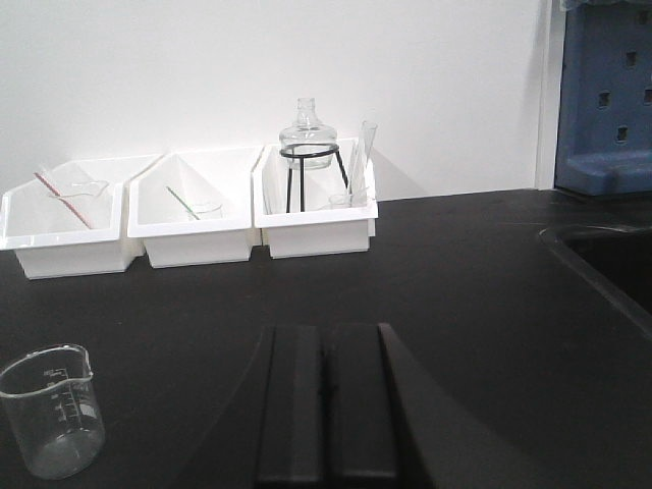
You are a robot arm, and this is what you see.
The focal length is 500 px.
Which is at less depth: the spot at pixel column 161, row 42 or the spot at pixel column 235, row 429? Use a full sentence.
In this photo, of the spot at pixel column 161, row 42 and the spot at pixel column 235, row 429, the one closer to the camera is the spot at pixel column 235, row 429.

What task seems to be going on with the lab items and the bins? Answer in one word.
Sorting

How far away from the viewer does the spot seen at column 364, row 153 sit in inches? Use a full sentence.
The z-distance from the camera to the spot seen at column 364, row 153 is 25.0 inches.

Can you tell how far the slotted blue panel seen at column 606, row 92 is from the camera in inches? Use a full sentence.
From the viewpoint of this photo, the slotted blue panel seen at column 606, row 92 is 30.8 inches away.

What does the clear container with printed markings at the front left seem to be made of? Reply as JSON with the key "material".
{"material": "glass"}

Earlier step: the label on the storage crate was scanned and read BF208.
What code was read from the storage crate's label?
The label on the storage crate read BF208.

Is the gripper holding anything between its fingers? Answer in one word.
No

